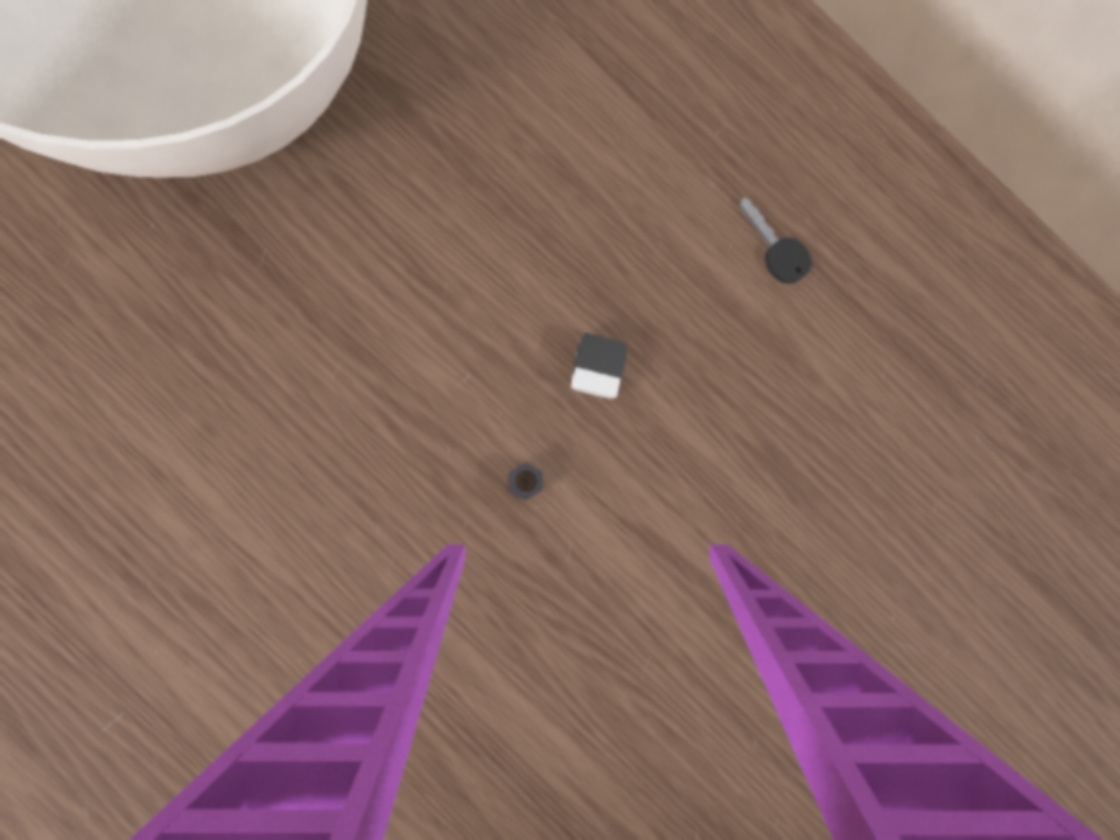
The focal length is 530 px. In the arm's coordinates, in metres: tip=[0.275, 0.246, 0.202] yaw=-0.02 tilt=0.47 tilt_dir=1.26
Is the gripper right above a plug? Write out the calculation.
Plug: at (599, 364)
Where the gripper would land: (542, 526)
Gap right in the image ≈ 0.027 m
Gap up in the image ≈ 0.081 m
Image right, in the arm's axes = (cos(yaw), sin(yaw)) = (cos(-0.02), sin(-0.02)) = (1.000, -0.020)
Image up, in the arm's axes = (-sin(yaw), cos(yaw)) = (0.020, 1.000)
Move = gap right × image right + gap up × image up = 0.027 × (1.000, -0.020) + 0.081 × (0.020, 1.000) = (0.029, 0.080) m
Goal = tip + move = (0.275, 0.246) + (0.029, 0.080) = (0.304, 0.326) m
Length of the move = √(0.029² + 0.080²) = 0.085 m
Lined up (within 0.02 m)? 0.085 ≥ 0.02, so no
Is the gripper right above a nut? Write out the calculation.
Nut: at (536, 476)
Where the gripper would land: (542, 526)
Gap right in the image ≈ -0.003 m
Gap up in the image ≈ 0.025 m
Image right, in the arm's axes = (cos(yaw), sin(yaw)) = (cos(-0.02), sin(-0.02)) = (1.000, -0.020)
Image up, in the arm's axes = (-sin(yaw), cos(yaw)) = (0.020, 1.000)
Move = gap right × image right + gap up × image up = -0.003 × (1.000, -0.020) + 0.025 × (0.020, 1.000) = (-0.003, 0.025) m
Goal = tip + move = (0.275, 0.246) + (-0.003, 0.025) = (0.272, 0.271) m
Length of the move = √((-0.003)² + 0.025²) = 0.025 m
Lined up (within 0.02 m)? 0.025 ≥ 0.02, so no
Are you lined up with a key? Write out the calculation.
Key: at (779, 251)
Where the gripper would land: (542, 526)
Gap right in the image ≈ 0.133 m
Gap up in the image ≈ 0.153 m
Image right, in the arm's axes = (cos(yaw), sin(yaw)) = (cos(-0.02), sin(-0.02)) = (1.000, -0.020)
Image up, in the arm's axes = (-sin(yaw), cos(yaw)) = (0.020, 1.000)
Move = gap right × image right + gap up × image up = 0.133 × (1.000, -0.020) + 0.153 × (0.020, 1.000) = (0.136, 0.150) m
Goal = tip + move = (0.275, 0.246) + (0.136, 0.150) = (0.411, 0.396) m
Length of the move = √(0.136² + 0.150²) = 0.202 m
Lined up (within 0.02 m)? 0.202 ≥ 0.02, so no
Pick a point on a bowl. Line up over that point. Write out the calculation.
Bowl: at (170, 79)
Where the gripper would land: (542, 526)
Gap right in the image ≈ -0.188 m
Gap up in the image ≈ 0.221 m
Image right, in the arm's axes = (cos(yaw), sin(yaw)) = (cos(-0.02), sin(-0.02)) = (1.000, -0.020)
Image up, in the arm's axes = (-sin(yaw), cos(yaw)) = (0.020, 1.000)
Move = gap right × image right + gap up × image up = -0.188 × (1.000, -0.020) + 0.221 × (0.020, 1.000) = (-0.184, 0.225) m
Goal = tip + move = (0.275, 0.246) + (-0.184, 0.225) = (0.091, 0.471) m
Length of the move = √((-0.184)² + 0.225²) = 0.291 m
Lined up before moving (within 0.02 m)? 0.291 ≥ 0.02, so no
